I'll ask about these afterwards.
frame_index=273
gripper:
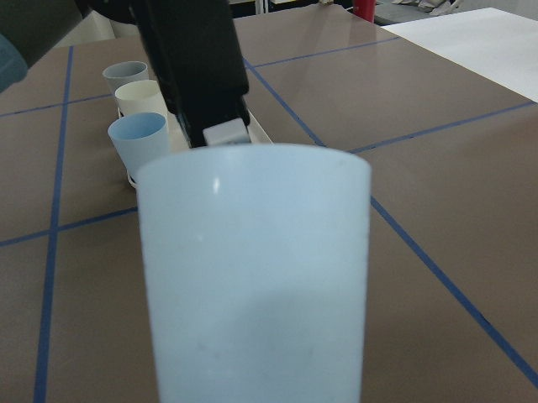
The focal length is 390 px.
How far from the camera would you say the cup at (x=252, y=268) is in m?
0.122
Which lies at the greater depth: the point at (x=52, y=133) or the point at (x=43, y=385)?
point at (x=52, y=133)
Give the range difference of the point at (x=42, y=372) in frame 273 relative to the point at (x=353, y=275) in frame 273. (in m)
0.216
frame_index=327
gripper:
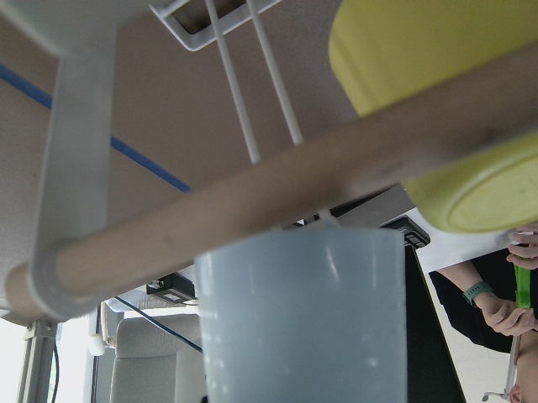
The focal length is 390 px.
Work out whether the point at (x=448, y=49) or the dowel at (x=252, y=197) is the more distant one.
point at (x=448, y=49)
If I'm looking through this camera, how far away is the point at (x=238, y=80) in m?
0.262
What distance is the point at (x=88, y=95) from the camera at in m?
0.124
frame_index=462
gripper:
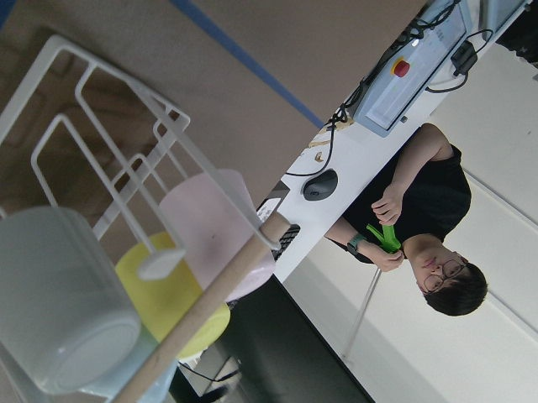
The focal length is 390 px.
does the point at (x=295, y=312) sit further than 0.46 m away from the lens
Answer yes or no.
yes
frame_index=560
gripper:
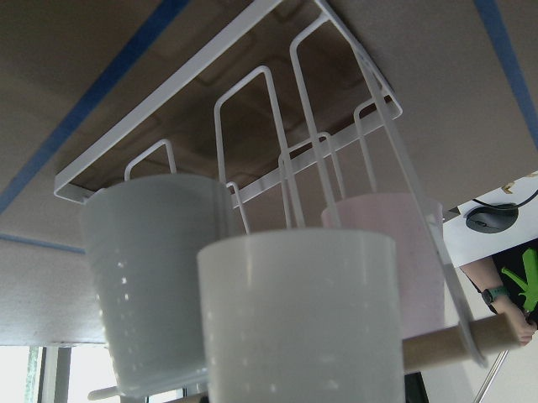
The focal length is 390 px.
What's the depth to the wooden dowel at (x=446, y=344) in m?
0.152
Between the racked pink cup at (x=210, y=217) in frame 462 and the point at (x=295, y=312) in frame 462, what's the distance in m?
0.413
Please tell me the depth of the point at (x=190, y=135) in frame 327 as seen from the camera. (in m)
0.300
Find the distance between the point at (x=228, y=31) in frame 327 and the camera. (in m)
0.218
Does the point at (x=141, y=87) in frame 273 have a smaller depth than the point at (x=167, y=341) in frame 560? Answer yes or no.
no
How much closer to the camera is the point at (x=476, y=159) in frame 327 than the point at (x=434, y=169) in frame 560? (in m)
0.279
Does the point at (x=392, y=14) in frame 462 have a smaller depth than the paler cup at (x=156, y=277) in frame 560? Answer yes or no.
no
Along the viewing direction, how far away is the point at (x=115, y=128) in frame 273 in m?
0.528
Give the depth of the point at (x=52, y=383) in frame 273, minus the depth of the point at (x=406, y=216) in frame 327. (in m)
-0.367
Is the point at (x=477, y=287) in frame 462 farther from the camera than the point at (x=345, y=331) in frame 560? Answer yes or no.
yes
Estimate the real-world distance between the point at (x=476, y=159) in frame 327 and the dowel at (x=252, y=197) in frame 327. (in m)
0.065
